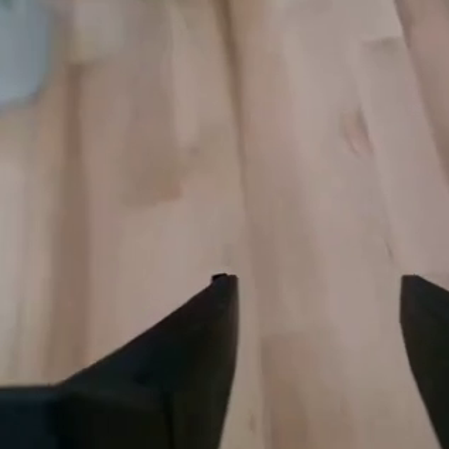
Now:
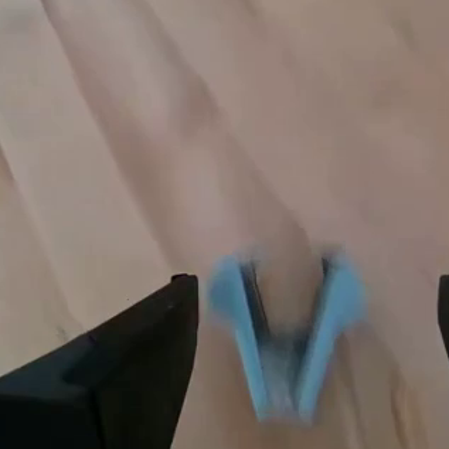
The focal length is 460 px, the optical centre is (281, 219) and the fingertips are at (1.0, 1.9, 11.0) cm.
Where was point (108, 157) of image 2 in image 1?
[435, 155]
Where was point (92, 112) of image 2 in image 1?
[429, 123]
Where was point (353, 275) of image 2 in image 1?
out of view
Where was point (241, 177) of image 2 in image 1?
out of view
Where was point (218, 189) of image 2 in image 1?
out of view
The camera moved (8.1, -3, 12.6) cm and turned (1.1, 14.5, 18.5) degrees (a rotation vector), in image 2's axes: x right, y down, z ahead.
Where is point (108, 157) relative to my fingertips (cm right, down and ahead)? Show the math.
In image 1: (435, 155)
Lens distortion: small
Without the rotation = (435, 155) rotated by (-1.1, -14.5, -18.5) degrees = (290, 141)
Parallax in x = 290 - 108 = 182 px
Pixels from centre = 290 - 281 = 9 px
Depth = (focal length · move right - pixels from centre · move ahead) / parallax = (460 · 8.1 - 9 · 12.6) / 182 = (3726 - 113.4) / 182 = 3612.6 / 182 = 19.8 cm
Right of the camera = (x - centre x) · depth / focal length = (108 - 281) · 19.8 / 460 = -7.4 cm
Down from the camera = (y - centre y) · depth / focal length = (157 - 219) · 19.8 / 460 = -2.7 cm
Offset = (right, down, depth) - fingertips = (-7.4, -2.7, 19.8) - (1.0, 1.9, 11.0) = (-8.4, -4.6, 8.8) cm
Would the fingertips close on that exact spot? no
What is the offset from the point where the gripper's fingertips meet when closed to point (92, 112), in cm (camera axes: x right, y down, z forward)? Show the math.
In image 1: (429, 123)
Lens distortion: small
Without the rotation = (429, 123) rotated by (-1.1, -14.5, -18.5) degrees = (275, 114)
Parallax in x = 275 - 92 = 183 px
Pixels from centre = 275 - 281 = -6 px
Depth = (focal length · move right - pixels from centre · move ahead) / parallax = (460 · 8.1 - (-6) · 12.6) / 183 = (3726 - (-75.6)) / 183 = 3801.6 / 183 = 20.8 cm
Right of the camera = (x - centre x) · depth / focal length = (92 - 281) · 20.8 / 460 = -8.5 cm
Down from the camera = (y - centre y) · depth / focal length = (112 - 219) · 20.8 / 460 = -4.8 cm
Offset = (right, down, depth) - fingertips = (-8.5, -4.8, 20.8) - (1.0, 1.9, 11.0) = (-9.5, -6.7, 9.8) cm
Would the fingertips close on that exact spot? no
